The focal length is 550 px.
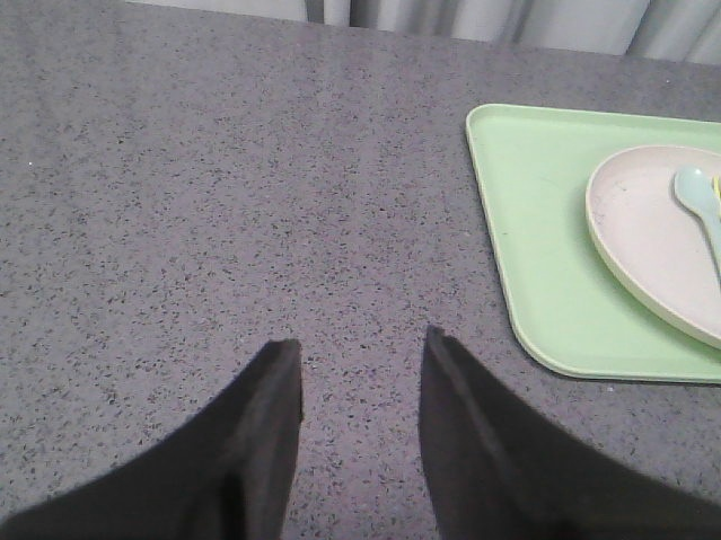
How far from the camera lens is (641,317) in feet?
1.19

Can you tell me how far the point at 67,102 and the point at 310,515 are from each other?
37.2cm

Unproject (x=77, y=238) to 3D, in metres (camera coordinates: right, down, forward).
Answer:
(-0.180, -0.020, 0.354)

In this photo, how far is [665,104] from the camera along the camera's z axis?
0.54 metres

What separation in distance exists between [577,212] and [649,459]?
0.19m

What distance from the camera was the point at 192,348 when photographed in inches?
12.33

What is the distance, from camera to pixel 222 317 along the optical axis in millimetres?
328

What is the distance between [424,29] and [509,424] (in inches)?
23.18

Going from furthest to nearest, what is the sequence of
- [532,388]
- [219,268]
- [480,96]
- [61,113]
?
[480,96], [61,113], [219,268], [532,388]

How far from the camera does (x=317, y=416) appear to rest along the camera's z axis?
0.30 metres

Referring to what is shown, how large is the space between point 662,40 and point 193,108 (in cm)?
50.3

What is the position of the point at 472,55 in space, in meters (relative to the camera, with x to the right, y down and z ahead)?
(0.115, -0.221, 0.565)

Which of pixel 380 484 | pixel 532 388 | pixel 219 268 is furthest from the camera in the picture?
pixel 219 268

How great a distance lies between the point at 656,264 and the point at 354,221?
213 mm

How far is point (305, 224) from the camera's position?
384 mm

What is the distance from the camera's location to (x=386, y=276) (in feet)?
1.19

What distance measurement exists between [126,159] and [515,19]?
0.43 m

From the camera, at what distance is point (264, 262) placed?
0.36 m

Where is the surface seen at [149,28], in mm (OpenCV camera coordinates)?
(-203, -232, 526)

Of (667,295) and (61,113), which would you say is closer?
(667,295)

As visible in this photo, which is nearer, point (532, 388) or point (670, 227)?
point (532, 388)

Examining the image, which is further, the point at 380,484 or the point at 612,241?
the point at 612,241

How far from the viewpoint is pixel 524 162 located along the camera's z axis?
0.45m
